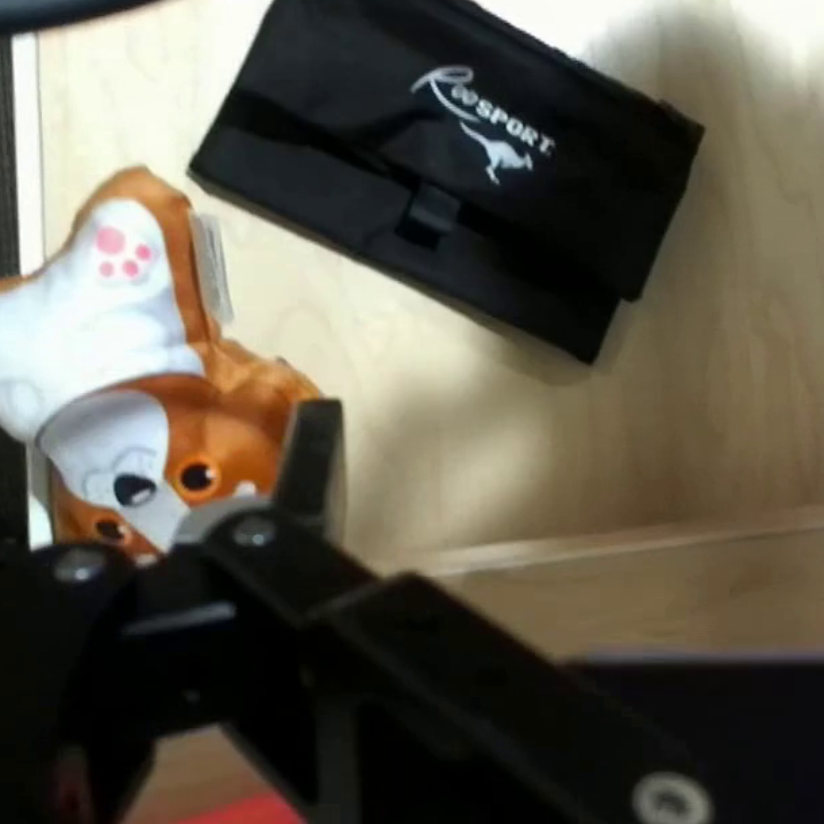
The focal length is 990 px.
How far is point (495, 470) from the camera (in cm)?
37.7
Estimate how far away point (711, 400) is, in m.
0.393
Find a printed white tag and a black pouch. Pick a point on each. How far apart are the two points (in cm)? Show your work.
Printed white tag: pixel (219, 303), depth ~ 33.3 cm
Black pouch: pixel (418, 134), depth ~ 35.6 cm
Offset in the image plane ~ 9.1 cm
Depth offset = 35.6 - 33.3 = 2.3 cm
Total distance = sqrt(offset in the image plane**2 + depth offset**2) = sqrt(9.1**2 + 2.3**2) = 9.4 cm
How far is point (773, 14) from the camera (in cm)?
40.2
